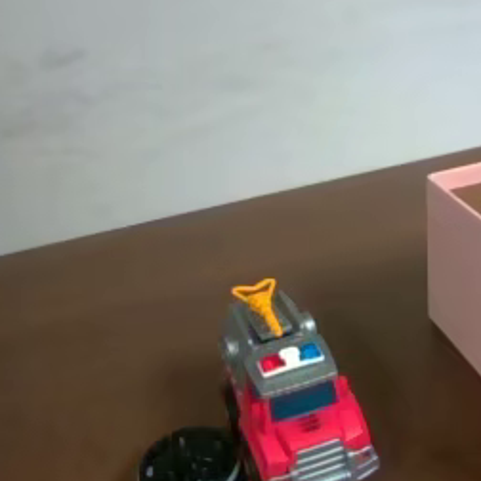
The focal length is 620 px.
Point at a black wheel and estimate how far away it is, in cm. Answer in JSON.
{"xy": [191, 472], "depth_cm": 30.5}
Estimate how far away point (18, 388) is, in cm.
42.0
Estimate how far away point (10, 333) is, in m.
0.484
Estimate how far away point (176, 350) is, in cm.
42.9
